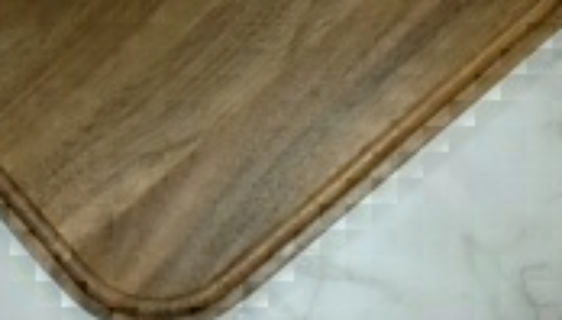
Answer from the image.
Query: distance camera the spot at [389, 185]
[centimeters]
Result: 46.7 cm
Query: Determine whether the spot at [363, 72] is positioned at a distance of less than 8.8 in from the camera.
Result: no
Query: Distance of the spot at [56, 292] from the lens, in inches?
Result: 18.1 in
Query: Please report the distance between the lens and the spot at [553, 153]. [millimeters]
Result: 472 mm
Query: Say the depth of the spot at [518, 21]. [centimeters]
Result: 45.6 cm
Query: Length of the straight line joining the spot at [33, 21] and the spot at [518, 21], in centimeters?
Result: 21.7 cm
